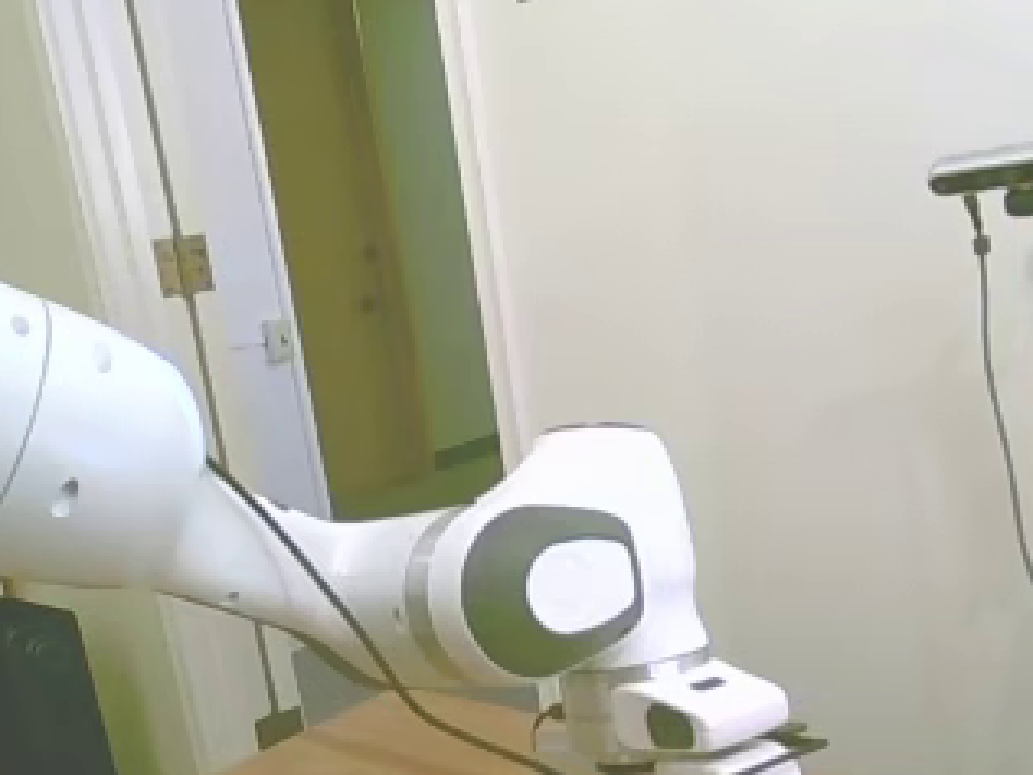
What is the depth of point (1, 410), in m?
0.456
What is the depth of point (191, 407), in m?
0.518
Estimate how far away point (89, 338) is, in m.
0.486
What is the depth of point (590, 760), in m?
0.747
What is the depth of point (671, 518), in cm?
69.8
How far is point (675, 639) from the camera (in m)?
0.694
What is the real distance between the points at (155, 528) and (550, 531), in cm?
19.2
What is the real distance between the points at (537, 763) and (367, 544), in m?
0.186
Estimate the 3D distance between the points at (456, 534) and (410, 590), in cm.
3.9
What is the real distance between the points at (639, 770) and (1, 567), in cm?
34.6
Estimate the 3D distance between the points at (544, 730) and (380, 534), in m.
0.184
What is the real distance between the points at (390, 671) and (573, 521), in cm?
13.7
